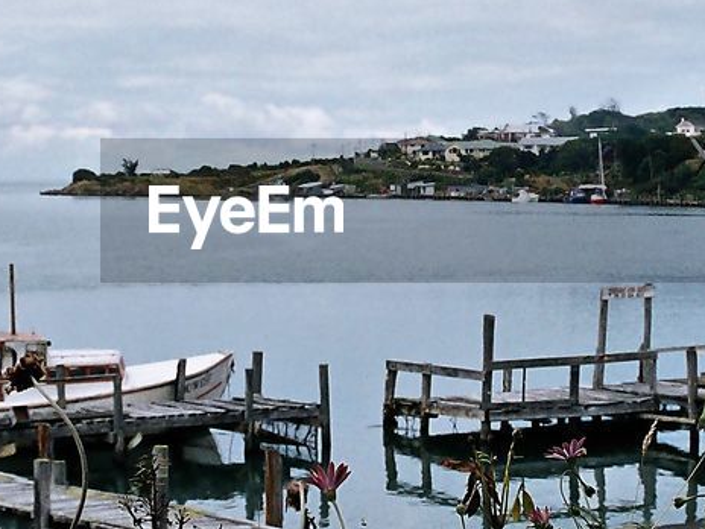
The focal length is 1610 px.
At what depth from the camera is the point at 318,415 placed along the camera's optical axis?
2927cm

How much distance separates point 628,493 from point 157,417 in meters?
8.45

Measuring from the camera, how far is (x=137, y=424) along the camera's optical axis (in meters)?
28.8

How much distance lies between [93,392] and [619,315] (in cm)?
3268

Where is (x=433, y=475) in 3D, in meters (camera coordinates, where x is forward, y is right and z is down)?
(28.91, 1.46, 3.76)

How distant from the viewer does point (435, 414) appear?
30.4 meters

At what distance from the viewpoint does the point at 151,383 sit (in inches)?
1243

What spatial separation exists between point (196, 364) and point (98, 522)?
16.8m

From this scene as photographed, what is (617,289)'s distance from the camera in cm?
3818

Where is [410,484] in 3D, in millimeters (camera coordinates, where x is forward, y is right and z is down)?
(28019, 1018, 3797)

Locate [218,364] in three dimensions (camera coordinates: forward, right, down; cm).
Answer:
(3298, -273, 202)

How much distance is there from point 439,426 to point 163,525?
28839 mm

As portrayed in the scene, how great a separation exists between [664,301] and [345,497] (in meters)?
42.9

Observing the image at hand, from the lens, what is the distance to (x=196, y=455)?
30.5 metres

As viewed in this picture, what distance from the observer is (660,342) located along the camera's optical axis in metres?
49.2

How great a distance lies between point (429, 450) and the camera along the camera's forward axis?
1195 inches

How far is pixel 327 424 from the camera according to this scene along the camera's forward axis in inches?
1128
